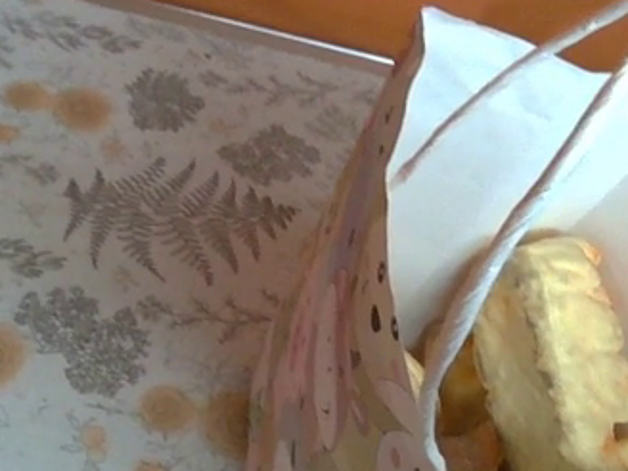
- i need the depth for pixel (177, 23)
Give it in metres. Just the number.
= 0.596
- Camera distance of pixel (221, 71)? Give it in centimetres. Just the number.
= 57.8
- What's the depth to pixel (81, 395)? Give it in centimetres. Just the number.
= 40.9
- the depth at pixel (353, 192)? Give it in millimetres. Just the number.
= 226
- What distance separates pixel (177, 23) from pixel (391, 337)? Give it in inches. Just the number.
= 19.1
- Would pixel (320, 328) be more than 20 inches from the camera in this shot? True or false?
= False
